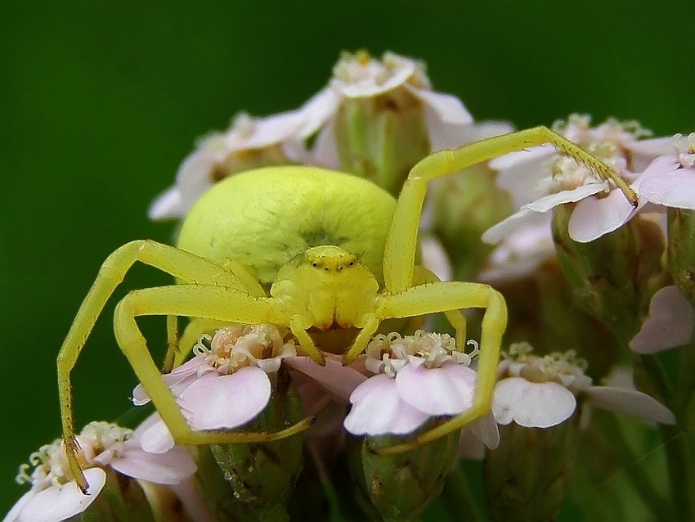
Estimate the distance that separates the yarrow blossom at pixel (576, 178) and the yellow crab spider at pixel (303, 274). About 0.8 cm
Quick one: depth of the yarrow blossom at pixel (576, 178)? About 4.0 cm
what depth is the pale pink flower at pixel (385, 81) at About 4.8 cm
